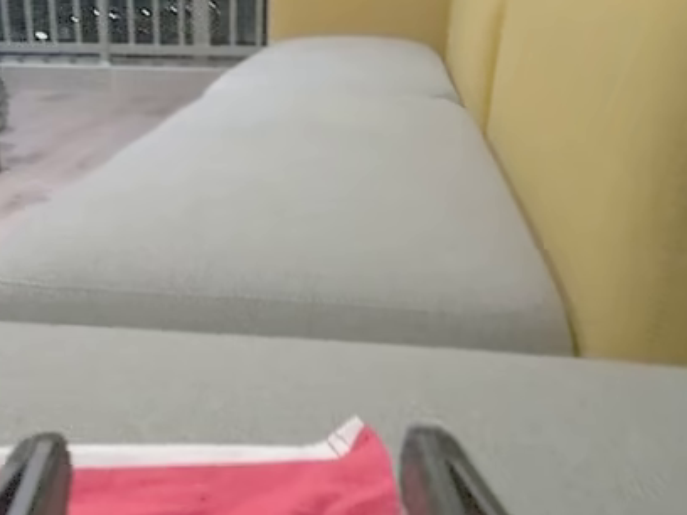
Between the point at (x=150, y=17) and the point at (x=401, y=157), which is further from where the shot was taken?
(A) the point at (x=150, y=17)
(B) the point at (x=401, y=157)
Answer: A
Work out whether the point at (x=167, y=473) or the point at (x=211, y=61) is the more distant one.
(A) the point at (x=167, y=473)
(B) the point at (x=211, y=61)
Answer: B
Is the point at (x=179, y=278) set back farther from the camera than the point at (x=351, y=455)?
(A) No
(B) Yes
Answer: B
